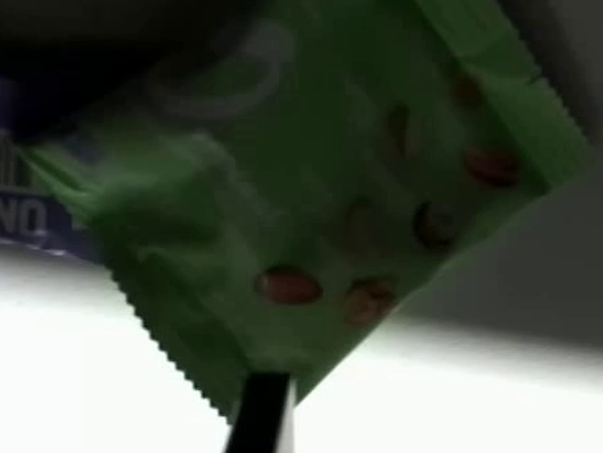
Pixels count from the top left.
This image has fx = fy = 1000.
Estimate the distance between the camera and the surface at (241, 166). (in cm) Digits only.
19.5
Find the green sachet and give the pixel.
(327, 138)
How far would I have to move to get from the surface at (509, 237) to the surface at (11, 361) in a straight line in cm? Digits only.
12.2
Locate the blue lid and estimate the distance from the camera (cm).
Blue lid not found.
